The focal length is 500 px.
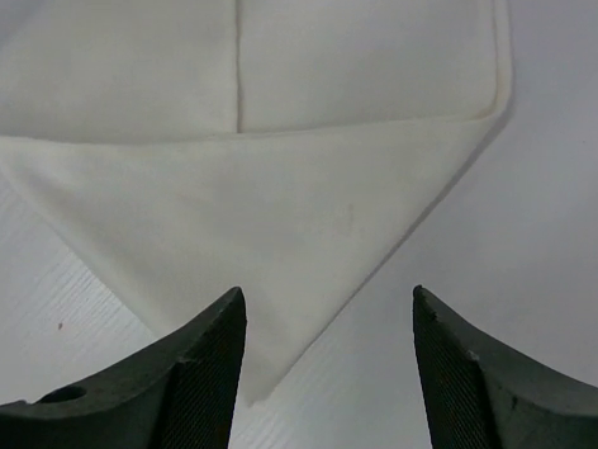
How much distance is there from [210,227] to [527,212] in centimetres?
17.6

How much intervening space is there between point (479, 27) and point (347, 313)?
17.7cm

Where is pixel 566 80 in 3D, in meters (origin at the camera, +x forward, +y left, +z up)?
(0.267, -0.151, 0.081)

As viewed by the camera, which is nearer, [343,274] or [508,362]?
[508,362]

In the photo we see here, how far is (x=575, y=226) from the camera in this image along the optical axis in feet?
0.870

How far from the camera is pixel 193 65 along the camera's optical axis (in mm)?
280

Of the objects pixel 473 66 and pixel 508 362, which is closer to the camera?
pixel 508 362

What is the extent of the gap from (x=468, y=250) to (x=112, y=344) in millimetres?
204

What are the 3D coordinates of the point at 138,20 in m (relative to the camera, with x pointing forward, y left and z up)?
(0.282, 0.090, 0.114)

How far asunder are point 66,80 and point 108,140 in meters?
0.042

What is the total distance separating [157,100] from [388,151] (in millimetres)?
131

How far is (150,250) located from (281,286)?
0.076m

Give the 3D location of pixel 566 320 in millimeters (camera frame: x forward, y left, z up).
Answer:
(264, -149, -53)

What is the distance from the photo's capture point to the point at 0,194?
11.30 inches

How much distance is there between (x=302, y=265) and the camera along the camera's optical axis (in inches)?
10.80

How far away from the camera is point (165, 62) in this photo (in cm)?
28.1

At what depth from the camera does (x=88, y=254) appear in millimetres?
283

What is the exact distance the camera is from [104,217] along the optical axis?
0.925 ft

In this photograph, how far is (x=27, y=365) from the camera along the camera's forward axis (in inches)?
11.19

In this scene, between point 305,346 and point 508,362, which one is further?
point 305,346

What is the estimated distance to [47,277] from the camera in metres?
0.284
